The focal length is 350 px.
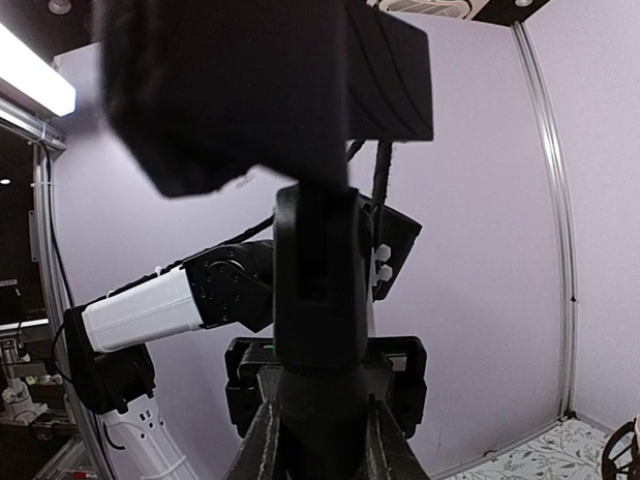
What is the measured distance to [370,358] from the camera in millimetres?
162

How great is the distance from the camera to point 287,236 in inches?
2.63

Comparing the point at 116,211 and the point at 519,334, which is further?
the point at 519,334

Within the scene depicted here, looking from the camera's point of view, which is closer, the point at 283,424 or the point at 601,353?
the point at 283,424

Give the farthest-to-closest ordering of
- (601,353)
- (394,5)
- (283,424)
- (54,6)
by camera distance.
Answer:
(394,5) > (54,6) > (601,353) > (283,424)

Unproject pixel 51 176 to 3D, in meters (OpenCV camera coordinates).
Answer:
(-0.491, -0.115, 0.507)

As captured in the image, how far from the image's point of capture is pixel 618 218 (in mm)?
514

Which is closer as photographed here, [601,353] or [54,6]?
[601,353]

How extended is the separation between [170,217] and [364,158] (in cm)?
34.6

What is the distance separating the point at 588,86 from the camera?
1.705 ft

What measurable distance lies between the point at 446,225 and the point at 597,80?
44.3 cm

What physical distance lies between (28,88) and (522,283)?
937 mm

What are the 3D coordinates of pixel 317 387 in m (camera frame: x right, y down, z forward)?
(0.000, 0.033, 0.075)

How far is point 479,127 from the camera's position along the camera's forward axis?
0.64 m

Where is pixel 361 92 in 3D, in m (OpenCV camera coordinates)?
(0.008, -0.027, 0.062)

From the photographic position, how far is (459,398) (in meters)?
0.62

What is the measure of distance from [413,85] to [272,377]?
12.7 centimetres

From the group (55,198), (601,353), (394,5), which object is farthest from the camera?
(394,5)

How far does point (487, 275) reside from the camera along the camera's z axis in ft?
2.08

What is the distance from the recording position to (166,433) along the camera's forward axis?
35.2 cm

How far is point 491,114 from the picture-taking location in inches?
25.38

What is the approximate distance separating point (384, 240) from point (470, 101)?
0.57 metres

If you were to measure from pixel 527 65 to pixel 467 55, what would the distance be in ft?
0.55
